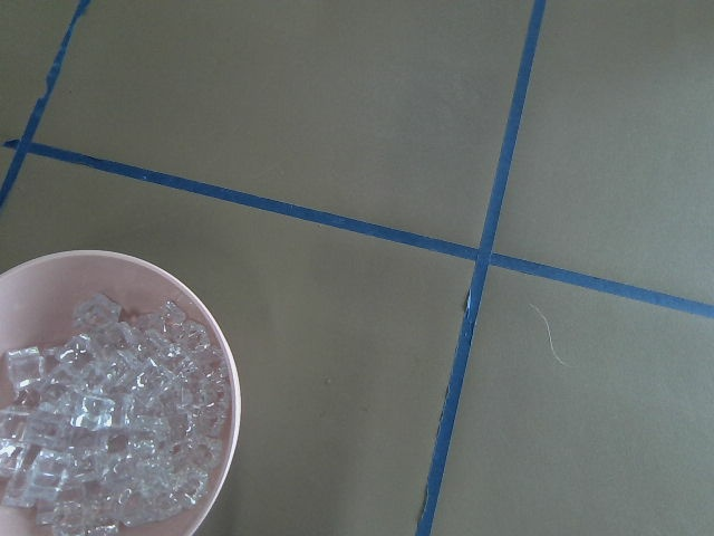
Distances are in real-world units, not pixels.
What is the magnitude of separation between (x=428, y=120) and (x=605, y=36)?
175mm

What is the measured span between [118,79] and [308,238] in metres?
0.225

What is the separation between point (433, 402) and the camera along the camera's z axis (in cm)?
39.5

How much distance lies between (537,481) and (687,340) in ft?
0.529

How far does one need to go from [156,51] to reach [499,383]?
1.339 feet

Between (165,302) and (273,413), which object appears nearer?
(165,302)

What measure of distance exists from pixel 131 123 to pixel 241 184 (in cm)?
11.4

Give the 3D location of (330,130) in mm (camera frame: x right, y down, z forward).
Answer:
(-24, -116, 441)

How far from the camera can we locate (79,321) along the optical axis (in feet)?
1.226

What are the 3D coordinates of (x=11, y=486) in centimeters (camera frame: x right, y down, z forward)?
(-23.3, 14.8, 34.4)

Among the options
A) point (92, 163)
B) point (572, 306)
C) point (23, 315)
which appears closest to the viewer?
point (23, 315)

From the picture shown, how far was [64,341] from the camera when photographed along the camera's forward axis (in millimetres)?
378

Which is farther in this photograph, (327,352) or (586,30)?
(586,30)

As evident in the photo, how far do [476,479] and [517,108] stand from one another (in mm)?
302

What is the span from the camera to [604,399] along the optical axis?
0.393m

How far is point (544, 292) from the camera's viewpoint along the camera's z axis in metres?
0.409

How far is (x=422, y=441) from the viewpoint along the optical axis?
0.390 meters

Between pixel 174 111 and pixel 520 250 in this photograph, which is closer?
pixel 520 250

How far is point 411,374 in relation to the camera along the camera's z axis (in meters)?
0.400

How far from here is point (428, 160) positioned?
0.433m

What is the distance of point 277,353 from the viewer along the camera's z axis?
0.405m

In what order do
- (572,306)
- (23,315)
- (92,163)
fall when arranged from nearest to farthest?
(23,315), (572,306), (92,163)

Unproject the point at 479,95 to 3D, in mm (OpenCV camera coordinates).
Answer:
(104, -147, 444)
